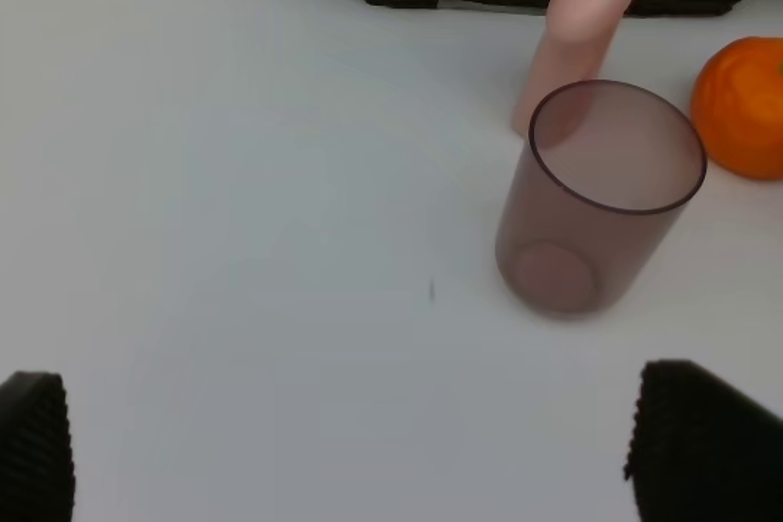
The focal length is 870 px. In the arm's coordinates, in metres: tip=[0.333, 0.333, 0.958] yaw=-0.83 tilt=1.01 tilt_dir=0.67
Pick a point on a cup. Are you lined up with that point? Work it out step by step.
Cup: at (611, 168)
Spot straight below the gripper: below the picture
Gap right in the picture ~ 0.142 m
Gap up in the picture ~ 0.173 m
Picture right, in the arm's axes = (cos(yaw), sin(yaw)) = (cos(-0.83), sin(-0.83)) = (0.675, -0.738)
Picture up, in the arm's axes = (-sin(yaw), cos(yaw)) = (0.738, 0.675)
Move = gap right * picture right + gap up * picture up = 0.142 * (0.675, -0.738) + 0.173 * (0.738, 0.675) = (0.224, 0.012) m
Goal = tip + move = (0.333, 0.333) + (0.224, 0.012) = (0.557, 0.345) m
Distance to move = sqrt(0.224**2 + 0.012**2) = 0.224 m
Lined up (within 0.02 m)? 0.224 >= 0.02, so no
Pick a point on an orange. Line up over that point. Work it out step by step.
Orange: at (735, 106)
Spot straight below the gripper: below the picture
Gap right in the picture ~ 0.224 m
Gap up in the picture ~ 0.230 m
Picture right, in the arm's axes = (cos(yaw), sin(yaw)) = (cos(-0.83), sin(-0.83)) = (0.675, -0.738)
Picture up, in the arm's axes = (-sin(yaw), cos(yaw)) = (0.738, 0.675)
Move = gap right * picture right + gap up * picture up = 0.224 * (0.675, -0.738) + 0.230 * (0.738, 0.675) = (0.321, -0.010) m
Goal = tip + move = (0.333, 0.333) + (0.321, -0.010) = (0.654, 0.323) m
Distance to move = sqrt(0.321**2 + (-0.010)**2) = 0.321 m
Lined up to begin with (within 0.02 m)? 0.321 >= 0.02, so no
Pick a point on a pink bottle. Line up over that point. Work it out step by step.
Pink bottle: at (588, 5)
Spot straight below the gripper: below the picture
Gap right in the picture ~ 0.136 m
Gap up in the picture ~ 0.248 m
Picture right, in the arm's axes = (cos(yaw), sin(yaw)) = (cos(-0.83), sin(-0.83)) = (0.675, -0.738)
Picture up, in the arm's axes = (-sin(yaw), cos(yaw)) = (0.738, 0.675)
Move = gap right * picture right + gap up * picture up = 0.136 * (0.675, -0.738) + 0.248 * (0.738, 0.675) = (0.275, 0.067) m
Goal = tip + move = (0.333, 0.333) + (0.275, 0.067) = (0.608, 0.400) m
Distance to move = sqrt(0.275**2 + 0.067**2) = 0.283 m
Lined up to begin with (within 0.02 m)? 0.283 >= 0.02, so no
